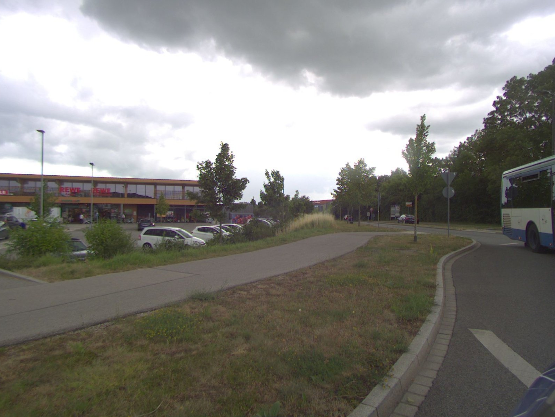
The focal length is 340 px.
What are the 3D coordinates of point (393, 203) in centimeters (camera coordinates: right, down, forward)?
(2528, -103, 7516)

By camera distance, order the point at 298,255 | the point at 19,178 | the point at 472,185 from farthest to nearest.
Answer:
1. the point at 19,178
2. the point at 472,185
3. the point at 298,255

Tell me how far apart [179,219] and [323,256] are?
62.9 metres

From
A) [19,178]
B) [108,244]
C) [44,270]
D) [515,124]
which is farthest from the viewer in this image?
[19,178]

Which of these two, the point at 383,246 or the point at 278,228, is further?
the point at 278,228

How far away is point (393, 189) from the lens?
76.2 m

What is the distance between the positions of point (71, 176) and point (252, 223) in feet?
171

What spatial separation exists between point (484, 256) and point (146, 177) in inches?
2507

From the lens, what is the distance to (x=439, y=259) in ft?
30.1

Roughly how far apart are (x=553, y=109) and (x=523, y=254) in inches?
1039

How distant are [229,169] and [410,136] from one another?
882cm

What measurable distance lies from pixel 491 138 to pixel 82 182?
65.3 meters

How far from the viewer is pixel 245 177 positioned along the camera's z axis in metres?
18.8

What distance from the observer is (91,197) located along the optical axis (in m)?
56.8

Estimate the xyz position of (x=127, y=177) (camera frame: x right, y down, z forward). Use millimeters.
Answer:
(-28178, -5655, 64256)

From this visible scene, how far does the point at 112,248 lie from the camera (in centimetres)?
1118

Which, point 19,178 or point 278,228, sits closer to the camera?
point 278,228

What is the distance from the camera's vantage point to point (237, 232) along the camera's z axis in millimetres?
20661

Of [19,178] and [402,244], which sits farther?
[19,178]

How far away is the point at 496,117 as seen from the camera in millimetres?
39509

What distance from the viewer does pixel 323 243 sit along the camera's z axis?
559 inches

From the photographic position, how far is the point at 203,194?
1957cm

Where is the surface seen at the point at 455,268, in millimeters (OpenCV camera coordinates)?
(4353, 1407, 8488)
